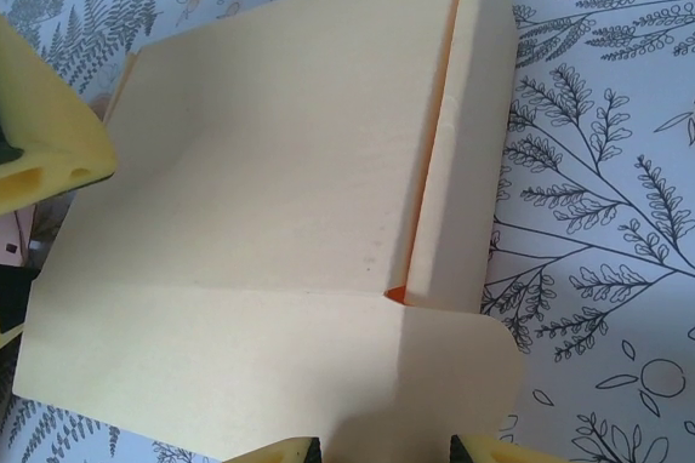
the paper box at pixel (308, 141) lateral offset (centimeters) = left: 2
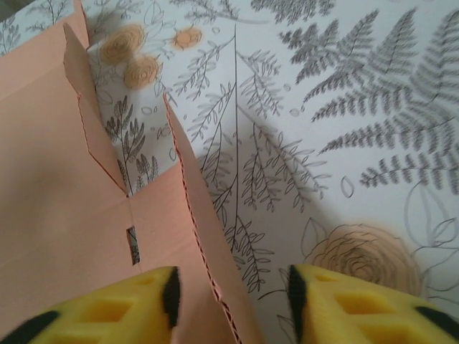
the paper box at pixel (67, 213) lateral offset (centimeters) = left: 9
